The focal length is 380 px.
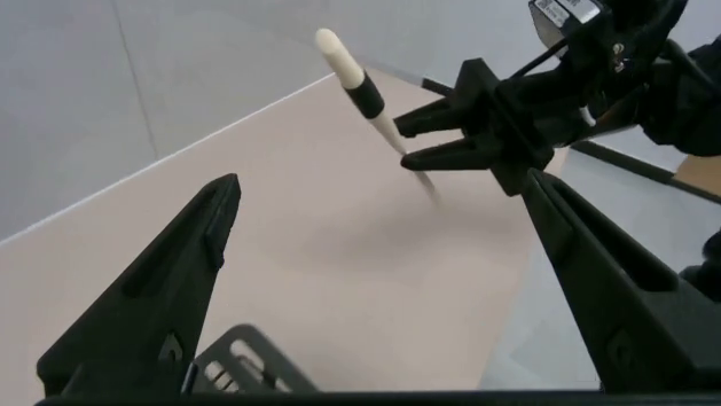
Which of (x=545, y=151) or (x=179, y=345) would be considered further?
(x=545, y=151)

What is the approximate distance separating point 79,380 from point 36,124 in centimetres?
54.9

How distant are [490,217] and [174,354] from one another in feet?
2.103

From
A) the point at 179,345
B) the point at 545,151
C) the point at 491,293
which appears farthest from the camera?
the point at 491,293

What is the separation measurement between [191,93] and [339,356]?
1.654 feet

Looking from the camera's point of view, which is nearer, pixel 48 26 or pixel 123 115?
pixel 48 26

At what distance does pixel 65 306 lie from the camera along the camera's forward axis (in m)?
0.426

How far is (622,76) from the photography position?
285 millimetres

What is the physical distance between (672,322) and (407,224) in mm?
541

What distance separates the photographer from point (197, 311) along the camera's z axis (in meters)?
0.093

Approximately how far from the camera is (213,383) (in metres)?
0.198

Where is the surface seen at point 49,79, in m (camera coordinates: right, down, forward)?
(-0.380, -0.151, 0.453)

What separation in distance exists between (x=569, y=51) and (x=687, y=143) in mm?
143

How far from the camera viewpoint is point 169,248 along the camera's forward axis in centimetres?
9.3

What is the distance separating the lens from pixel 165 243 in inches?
3.65

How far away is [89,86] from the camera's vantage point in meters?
0.496

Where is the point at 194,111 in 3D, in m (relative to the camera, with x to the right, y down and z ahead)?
(-0.297, -0.163, 0.667)

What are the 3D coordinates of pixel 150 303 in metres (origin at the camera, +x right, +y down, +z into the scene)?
(-0.043, 0.021, 0.076)

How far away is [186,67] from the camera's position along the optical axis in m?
0.616

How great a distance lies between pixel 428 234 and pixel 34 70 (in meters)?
0.559

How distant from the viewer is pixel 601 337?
89 mm

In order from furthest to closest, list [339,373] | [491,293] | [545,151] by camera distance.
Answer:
[491,293], [339,373], [545,151]
